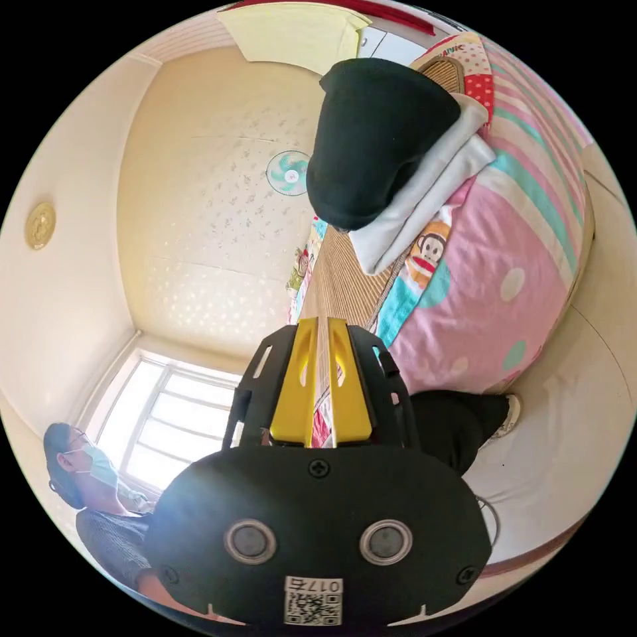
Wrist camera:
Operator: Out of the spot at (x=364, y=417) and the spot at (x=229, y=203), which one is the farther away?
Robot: The spot at (x=229, y=203).
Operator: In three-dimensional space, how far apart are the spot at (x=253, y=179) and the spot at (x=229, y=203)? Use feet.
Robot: 1.1 feet.
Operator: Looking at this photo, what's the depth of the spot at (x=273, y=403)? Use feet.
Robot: 0.2 feet.
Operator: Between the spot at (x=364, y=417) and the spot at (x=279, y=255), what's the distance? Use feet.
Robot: 6.6 feet.
